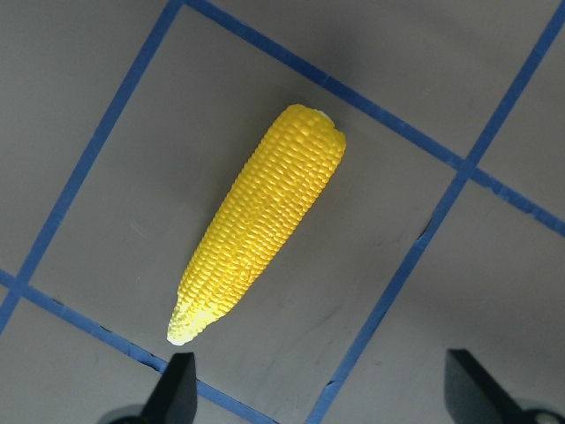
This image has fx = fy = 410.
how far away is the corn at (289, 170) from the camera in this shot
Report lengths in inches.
10

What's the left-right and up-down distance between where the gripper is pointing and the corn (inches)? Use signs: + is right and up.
(0, 3)

